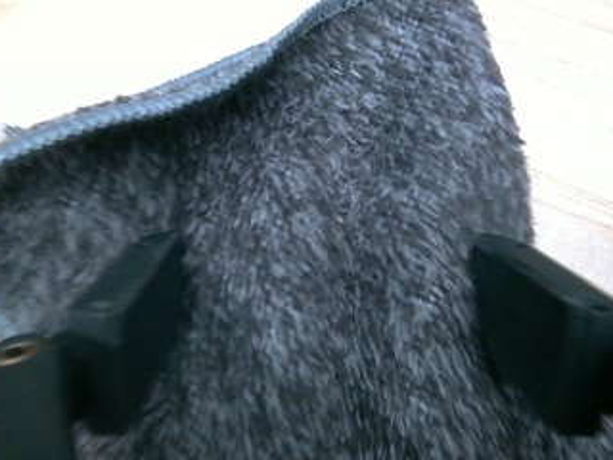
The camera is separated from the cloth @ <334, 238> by 0.088 m.
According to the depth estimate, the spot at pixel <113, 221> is 0.089 m from the camera.
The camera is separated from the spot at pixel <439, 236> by 0.086 m.
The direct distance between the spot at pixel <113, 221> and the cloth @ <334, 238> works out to 0.048 m.
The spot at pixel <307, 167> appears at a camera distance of 0.092 m.
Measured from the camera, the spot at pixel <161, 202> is 0.091 m away.
